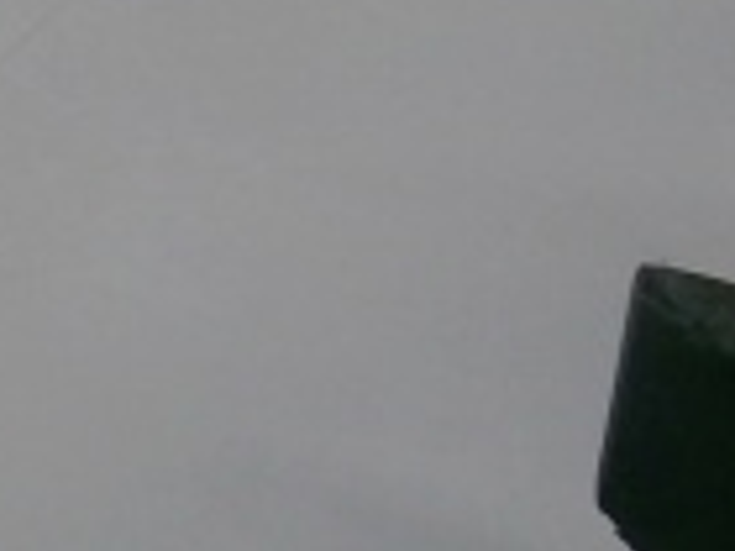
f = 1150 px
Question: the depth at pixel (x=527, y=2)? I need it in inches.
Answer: About 11.9 in.

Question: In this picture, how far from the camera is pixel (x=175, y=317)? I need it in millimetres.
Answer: About 207 mm.

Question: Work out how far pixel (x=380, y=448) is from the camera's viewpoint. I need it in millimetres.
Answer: About 182 mm.

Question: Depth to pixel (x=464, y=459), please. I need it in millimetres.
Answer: About 181 mm.

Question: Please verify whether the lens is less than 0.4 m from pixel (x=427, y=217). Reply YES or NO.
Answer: YES.

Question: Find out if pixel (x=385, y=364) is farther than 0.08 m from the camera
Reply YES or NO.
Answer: YES.

